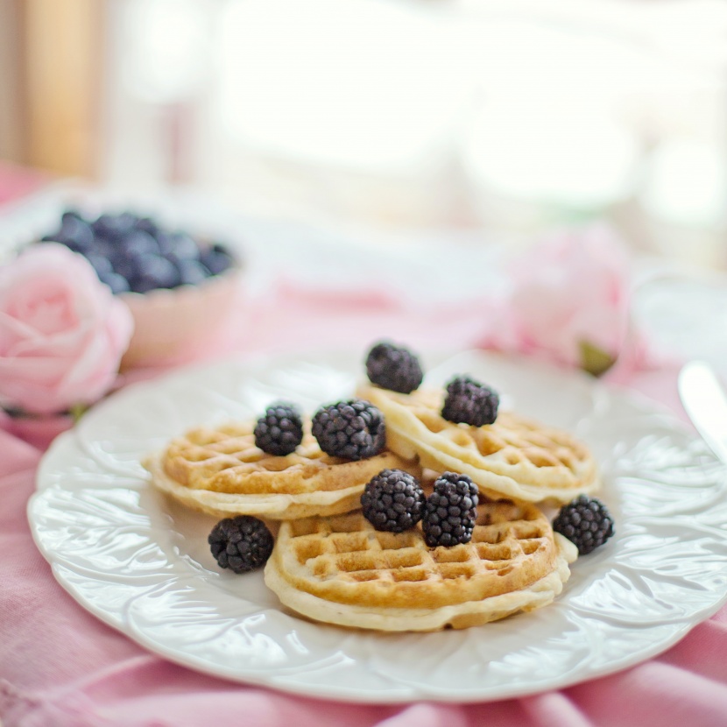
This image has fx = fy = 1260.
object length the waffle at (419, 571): 99 mm
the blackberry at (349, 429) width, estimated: 20 mm
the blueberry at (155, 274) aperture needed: 19 mm
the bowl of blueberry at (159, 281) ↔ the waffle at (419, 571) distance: 191 mm
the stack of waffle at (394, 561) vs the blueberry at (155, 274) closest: the stack of waffle
